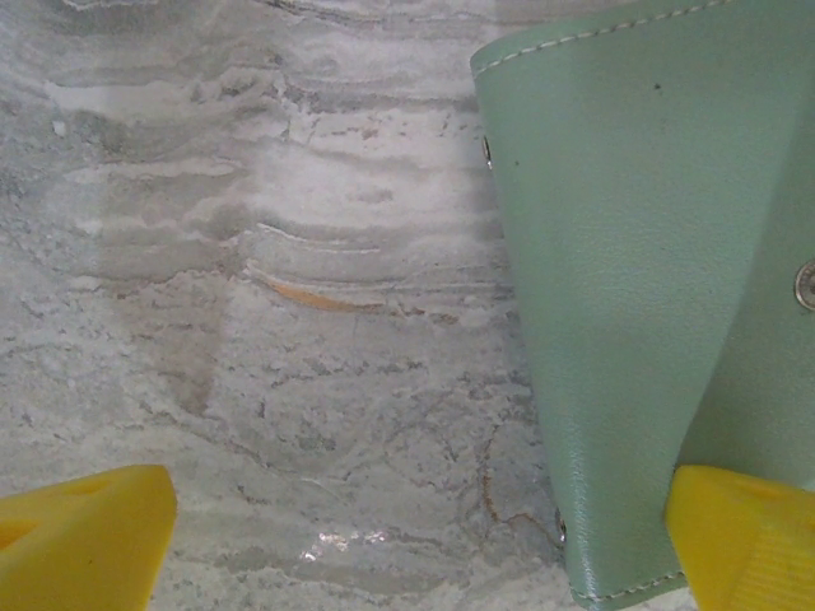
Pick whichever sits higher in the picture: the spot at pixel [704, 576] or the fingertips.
The fingertips are higher in the picture.
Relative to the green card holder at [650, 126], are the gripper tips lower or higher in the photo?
The gripper tips are lower in the photo.
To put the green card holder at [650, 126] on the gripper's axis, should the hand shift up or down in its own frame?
Shift up.
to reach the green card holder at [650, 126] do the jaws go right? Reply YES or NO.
YES
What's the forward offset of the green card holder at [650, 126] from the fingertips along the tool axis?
15 millimetres in the pointing direction.
